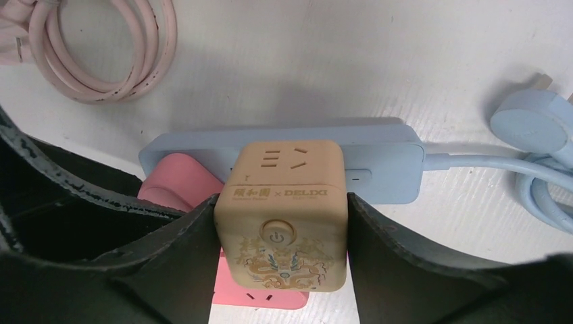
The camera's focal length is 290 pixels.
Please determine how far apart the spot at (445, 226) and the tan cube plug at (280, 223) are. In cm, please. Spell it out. Fifteen centimetres.
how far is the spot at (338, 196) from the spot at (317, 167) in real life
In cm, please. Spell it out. Two centimetres.
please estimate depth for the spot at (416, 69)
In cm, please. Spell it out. Eighteen centimetres.
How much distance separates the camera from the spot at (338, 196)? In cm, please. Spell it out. Eleven centimetres.
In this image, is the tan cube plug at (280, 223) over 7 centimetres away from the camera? Yes.
